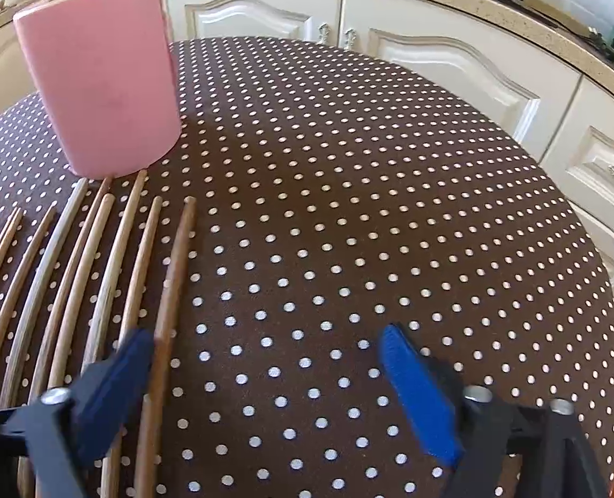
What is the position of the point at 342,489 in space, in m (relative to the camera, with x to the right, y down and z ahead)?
(0.015, 0.083, 0.092)

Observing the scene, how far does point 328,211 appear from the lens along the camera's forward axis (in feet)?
0.539

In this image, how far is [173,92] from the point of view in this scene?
0.171m

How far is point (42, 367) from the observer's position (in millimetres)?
97

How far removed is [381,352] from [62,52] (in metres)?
0.191

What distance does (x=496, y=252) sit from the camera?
159 mm

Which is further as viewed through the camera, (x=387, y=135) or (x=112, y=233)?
(x=387, y=135)

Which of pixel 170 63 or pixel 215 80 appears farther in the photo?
pixel 215 80

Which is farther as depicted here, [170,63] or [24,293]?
[170,63]

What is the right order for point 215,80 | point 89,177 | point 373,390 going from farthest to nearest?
point 215,80 > point 89,177 > point 373,390

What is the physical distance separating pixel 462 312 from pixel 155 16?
0.206 metres

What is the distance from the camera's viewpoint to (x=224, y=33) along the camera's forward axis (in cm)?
56.8

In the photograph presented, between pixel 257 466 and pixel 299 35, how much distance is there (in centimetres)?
62.5

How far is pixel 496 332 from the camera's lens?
5.18 inches

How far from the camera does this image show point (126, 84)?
5.20 inches

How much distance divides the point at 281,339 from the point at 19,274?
0.134 m

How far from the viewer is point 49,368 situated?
0.324 ft

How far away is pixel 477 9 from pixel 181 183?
1.571 ft

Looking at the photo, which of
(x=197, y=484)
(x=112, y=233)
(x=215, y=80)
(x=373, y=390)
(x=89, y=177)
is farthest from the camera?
(x=215, y=80)

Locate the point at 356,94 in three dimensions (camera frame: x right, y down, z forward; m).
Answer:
(0.041, -0.121, 0.242)

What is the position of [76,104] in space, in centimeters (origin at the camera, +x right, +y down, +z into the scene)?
(-11.4, -7.4, 12.5)

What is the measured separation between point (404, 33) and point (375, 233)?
0.451 meters

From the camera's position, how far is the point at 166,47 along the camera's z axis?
146 millimetres
